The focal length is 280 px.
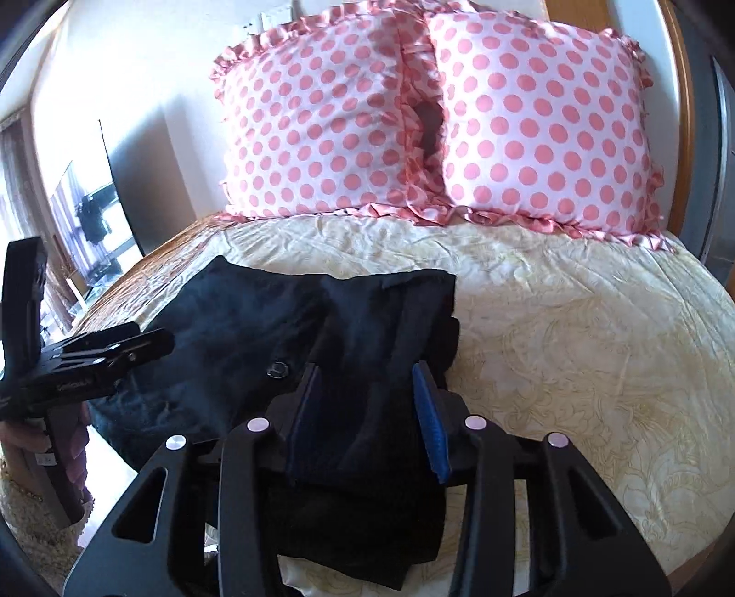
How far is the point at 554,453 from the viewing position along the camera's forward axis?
2.30 inches

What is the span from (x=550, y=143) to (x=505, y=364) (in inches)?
12.60

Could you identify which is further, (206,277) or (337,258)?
(337,258)

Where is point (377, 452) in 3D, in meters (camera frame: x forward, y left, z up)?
(0.124, -0.005, -0.075)

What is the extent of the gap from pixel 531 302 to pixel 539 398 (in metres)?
0.110

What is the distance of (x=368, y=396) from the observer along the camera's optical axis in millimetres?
155

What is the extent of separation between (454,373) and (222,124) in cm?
78.0

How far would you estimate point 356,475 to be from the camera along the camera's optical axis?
0.115 m

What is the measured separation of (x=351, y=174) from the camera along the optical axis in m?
0.443

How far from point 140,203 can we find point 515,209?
1111 millimetres

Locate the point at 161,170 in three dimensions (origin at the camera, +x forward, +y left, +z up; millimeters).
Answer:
(713, 714, 443)

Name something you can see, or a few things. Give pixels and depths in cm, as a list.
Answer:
- folded black fabric pants (257, 340): 21.2 cm
- cream patterned bedspread (574, 349): 18.9 cm

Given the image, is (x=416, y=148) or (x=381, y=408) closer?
(x=381, y=408)

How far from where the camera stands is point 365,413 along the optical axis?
0.145 meters

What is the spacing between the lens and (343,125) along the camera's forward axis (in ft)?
1.362

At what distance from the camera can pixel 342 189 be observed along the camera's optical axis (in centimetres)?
45.7

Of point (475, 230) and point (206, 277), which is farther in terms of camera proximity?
point (475, 230)

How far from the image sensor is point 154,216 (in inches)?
31.81
